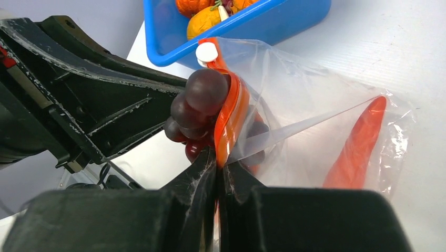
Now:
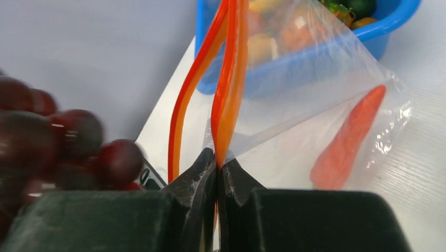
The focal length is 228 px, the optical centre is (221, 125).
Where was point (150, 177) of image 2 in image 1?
[111, 173]
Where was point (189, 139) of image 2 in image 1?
hidden
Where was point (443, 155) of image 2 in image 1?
[388, 94]
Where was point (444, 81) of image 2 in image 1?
[380, 30]
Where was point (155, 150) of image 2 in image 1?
hidden
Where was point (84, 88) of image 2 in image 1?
hidden
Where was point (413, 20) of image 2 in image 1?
out of view
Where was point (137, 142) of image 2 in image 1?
hidden
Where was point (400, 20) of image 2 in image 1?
out of view
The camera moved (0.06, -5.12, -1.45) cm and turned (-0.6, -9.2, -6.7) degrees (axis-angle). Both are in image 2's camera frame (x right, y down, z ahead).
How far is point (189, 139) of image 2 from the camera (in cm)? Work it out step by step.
Same point in image 1: hidden, so can't triangulate
Estimated depth: about 51.9 cm
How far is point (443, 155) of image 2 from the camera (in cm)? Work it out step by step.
Same point in image 1: (388, 94)
Lens distortion: small
With the camera's turn undone = (388, 94) rotated by (0.6, 9.2, 6.7) degrees = (456, 112)
Shift in y = 112 - 155 = -43 px
Pixels from centre = 112 - 125 = -13 px
Depth = (focal length * move down - pixels from centre * move ahead) / shift = (228 * (-5.12) - (-13) * (-1.45)) / (-43) = (-1167.36 - 18.85) / (-43) = -1186.21 / (-43) = 27.6 cm
